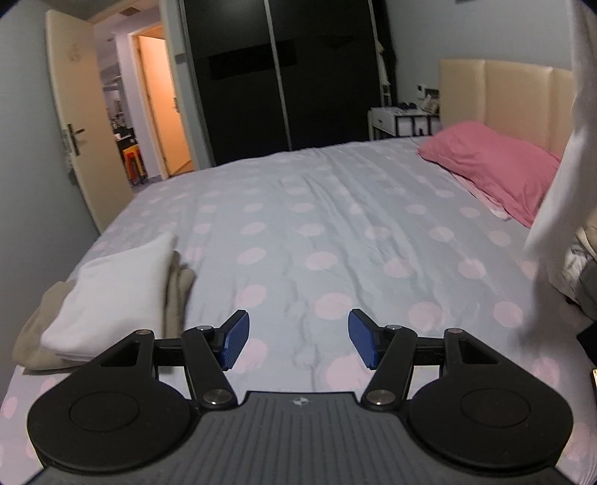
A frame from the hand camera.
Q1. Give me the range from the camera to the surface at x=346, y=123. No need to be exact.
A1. 2.34m.

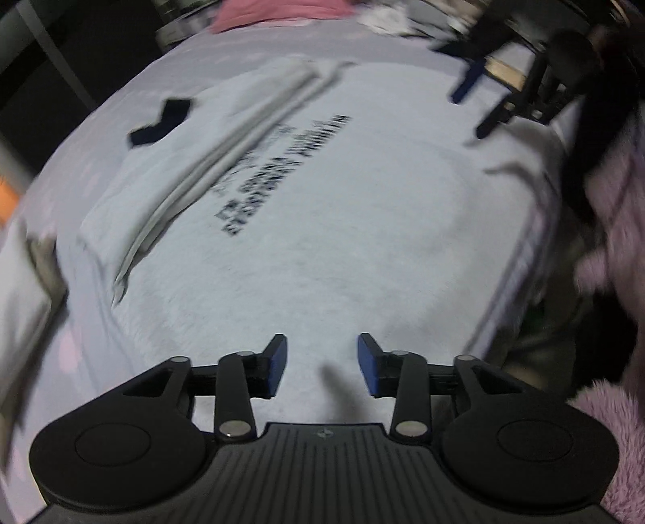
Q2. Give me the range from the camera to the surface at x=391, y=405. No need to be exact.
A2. 0.20m.

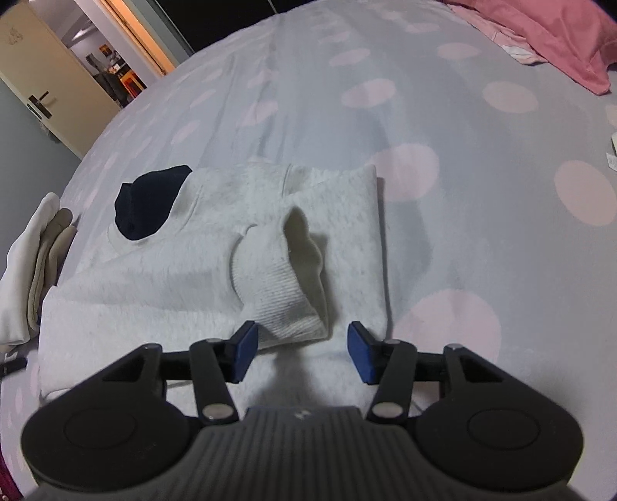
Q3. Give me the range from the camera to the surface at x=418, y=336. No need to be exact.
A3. 0.17m.

